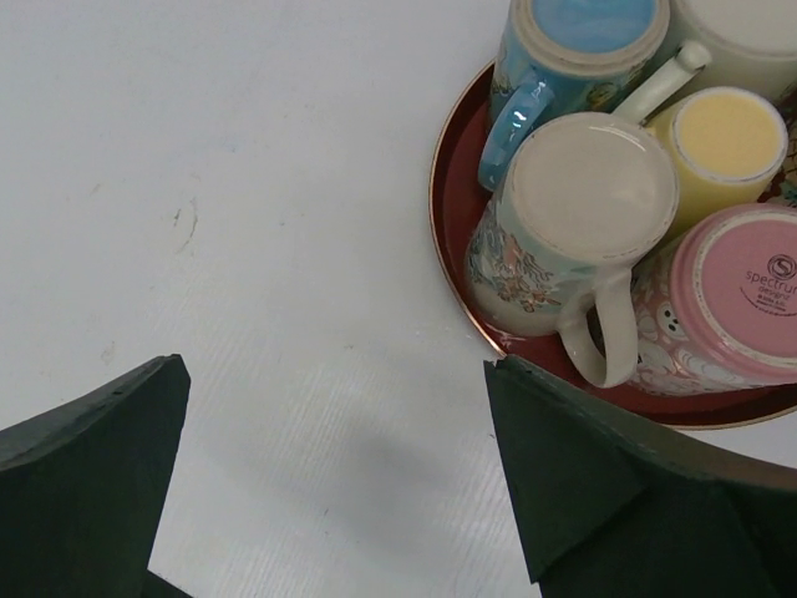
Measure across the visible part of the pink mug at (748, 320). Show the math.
True size ~ 8.5 cm
Endpoints: (748, 206), (748, 388)
Apparent size = 388 - 206 = 182 px
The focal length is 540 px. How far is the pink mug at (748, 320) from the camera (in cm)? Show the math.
Depth = focal length * true size / apparent size = 540 * 8.5 / 182 = 25.2 cm
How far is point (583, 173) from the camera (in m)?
0.241
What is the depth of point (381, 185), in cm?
40.6
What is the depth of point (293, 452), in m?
0.369
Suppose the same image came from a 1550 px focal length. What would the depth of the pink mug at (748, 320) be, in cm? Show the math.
Depth = focal length * true size / apparent size = 1550 * 8.5 / 182 = 72.4 cm
